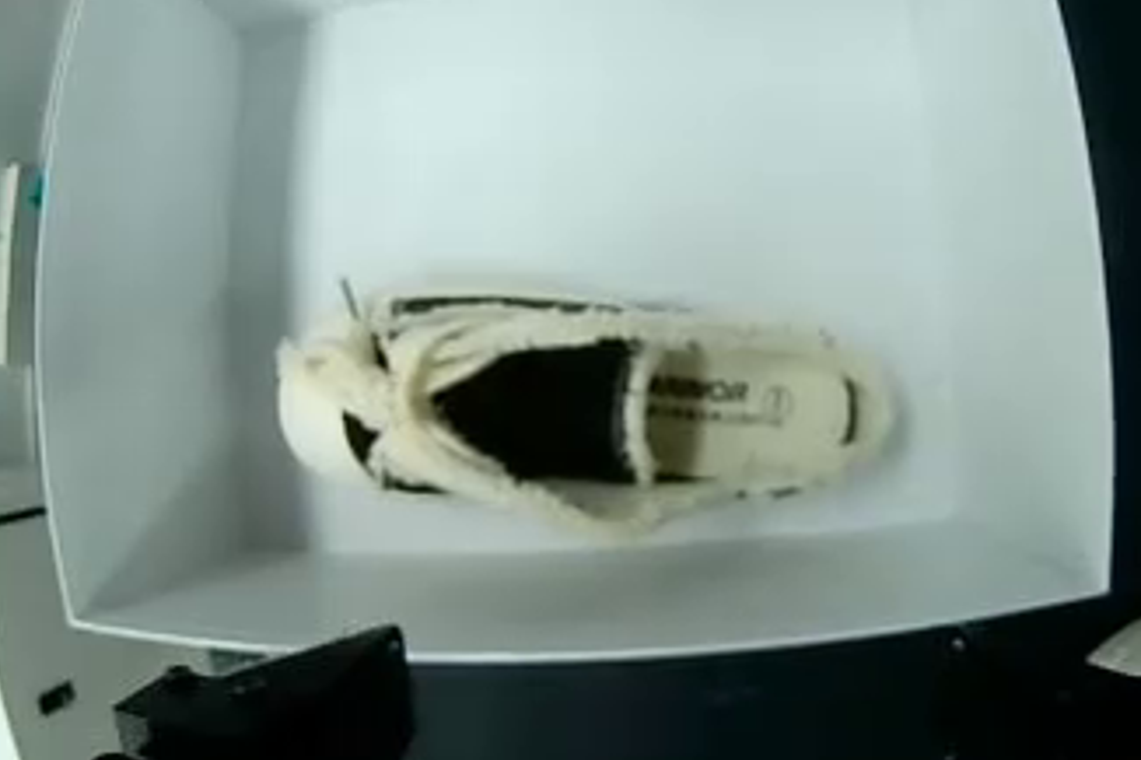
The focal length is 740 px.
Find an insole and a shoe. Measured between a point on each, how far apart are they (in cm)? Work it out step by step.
Insole: at (733, 415), depth: about 31.5 cm
Shoe: at (575, 415), depth: about 28.9 cm
Gap across the image: about 6.4 cm
Depth gap = 31.5 - 28.9 = 2.6 cm
Total distance = sqrt(gap across the image^2 + depth gap^2) = sqrt(6.4^2 + 2.6^2) = 6.9 cm
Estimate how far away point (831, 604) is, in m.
0.238
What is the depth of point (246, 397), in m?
0.340
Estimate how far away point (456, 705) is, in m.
0.345
